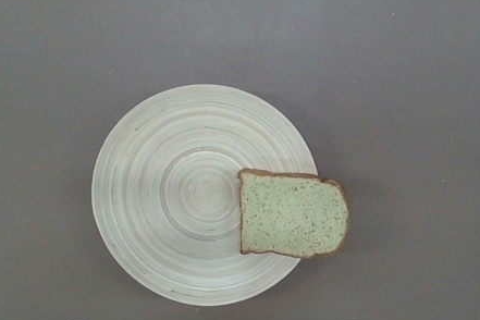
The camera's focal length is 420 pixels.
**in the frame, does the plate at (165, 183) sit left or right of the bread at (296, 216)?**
left

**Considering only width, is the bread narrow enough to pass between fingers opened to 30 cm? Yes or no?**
yes

